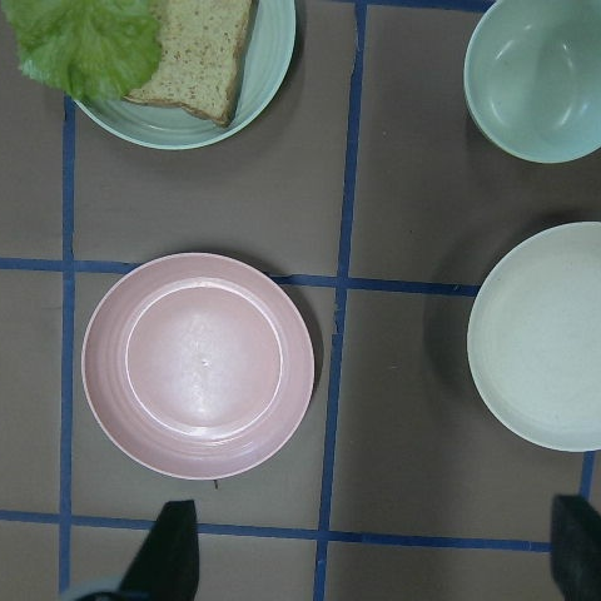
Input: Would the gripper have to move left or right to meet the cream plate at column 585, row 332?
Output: Right.
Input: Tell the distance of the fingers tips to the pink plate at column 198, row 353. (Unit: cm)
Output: 38.8 cm.
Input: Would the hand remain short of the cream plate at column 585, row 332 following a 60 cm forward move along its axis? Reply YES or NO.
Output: NO.
